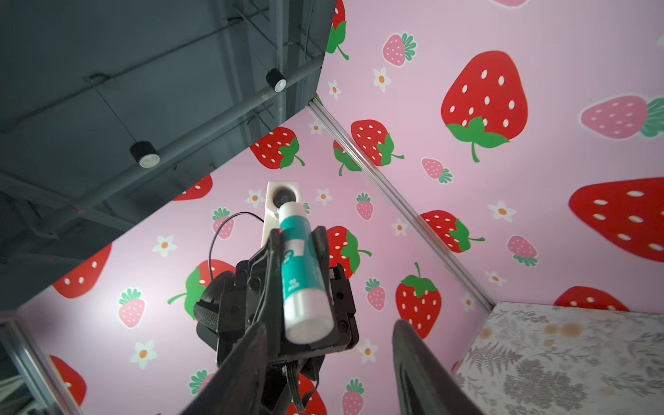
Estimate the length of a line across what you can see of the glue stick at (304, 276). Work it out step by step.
Real size ~ 8.2 cm
Edge pixels: (298, 203), (311, 343)
Apparent size = sqrt((311 - 298)**2 + (343 - 203)**2) = 141 px
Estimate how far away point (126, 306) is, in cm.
64.6
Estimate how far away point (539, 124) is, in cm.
43.5
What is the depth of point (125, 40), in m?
2.07
